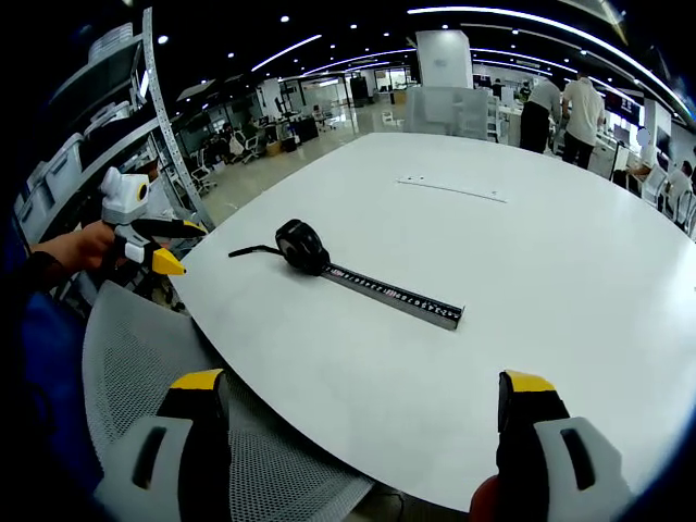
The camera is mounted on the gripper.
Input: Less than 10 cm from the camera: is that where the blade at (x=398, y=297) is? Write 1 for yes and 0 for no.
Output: 0
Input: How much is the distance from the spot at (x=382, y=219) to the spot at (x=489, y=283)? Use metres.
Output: Straight line: 0.255 m.
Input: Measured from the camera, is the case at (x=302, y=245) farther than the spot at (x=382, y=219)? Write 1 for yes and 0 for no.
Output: 0
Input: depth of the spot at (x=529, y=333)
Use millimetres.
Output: About 237 mm.
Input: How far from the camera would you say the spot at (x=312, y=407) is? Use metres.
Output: Looks like 0.231 m.
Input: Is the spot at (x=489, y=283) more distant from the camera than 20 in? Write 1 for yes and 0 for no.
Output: 0
